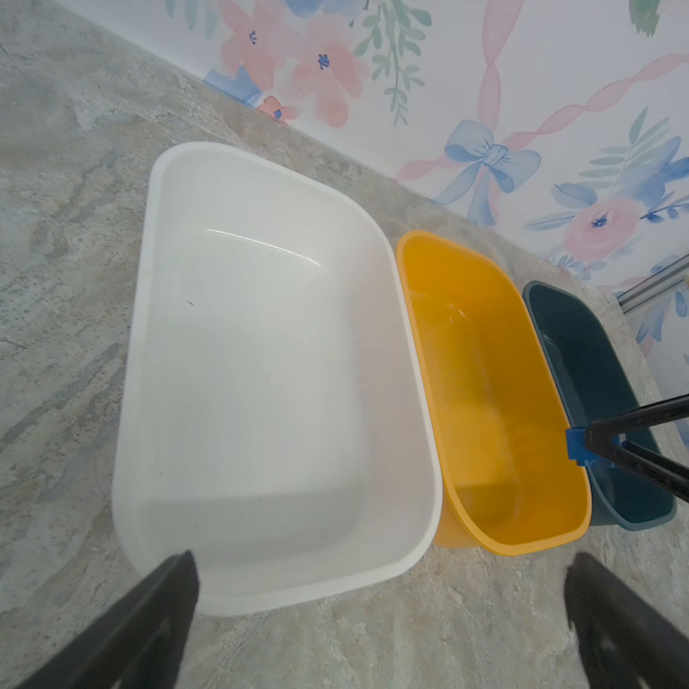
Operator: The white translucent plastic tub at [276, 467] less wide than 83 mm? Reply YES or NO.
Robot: NO
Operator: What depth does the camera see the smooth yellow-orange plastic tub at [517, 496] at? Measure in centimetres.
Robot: 35.0 cm.
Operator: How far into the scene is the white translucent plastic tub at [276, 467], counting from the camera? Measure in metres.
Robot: Depth: 0.240 m.
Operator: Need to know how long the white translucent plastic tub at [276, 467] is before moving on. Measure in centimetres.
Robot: It comes to about 24.7 cm.
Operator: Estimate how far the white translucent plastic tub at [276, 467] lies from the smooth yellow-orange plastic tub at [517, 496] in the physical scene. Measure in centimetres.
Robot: That's roughly 22.5 cm.
